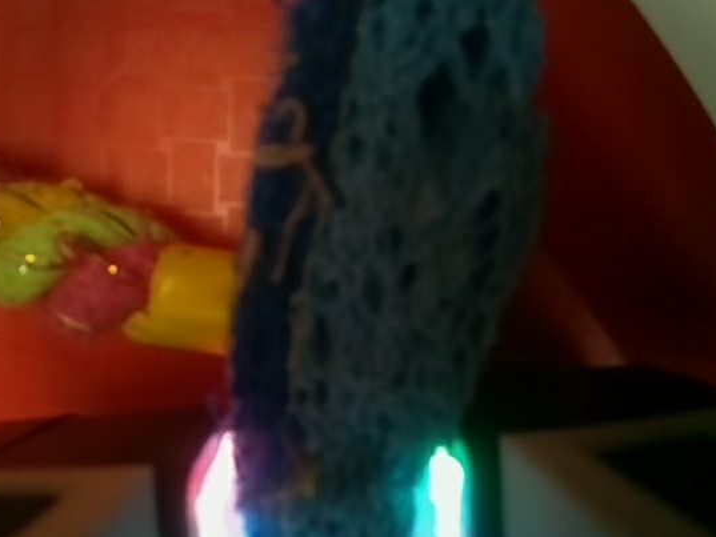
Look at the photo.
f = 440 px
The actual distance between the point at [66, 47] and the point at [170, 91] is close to two centimetres.
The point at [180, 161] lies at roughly six centimetres from the camera.
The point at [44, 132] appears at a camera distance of six centimetres.
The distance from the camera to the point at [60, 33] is six centimetres.
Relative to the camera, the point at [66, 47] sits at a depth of six centimetres.
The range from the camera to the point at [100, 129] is six centimetres.
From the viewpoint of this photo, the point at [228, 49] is six centimetres away.
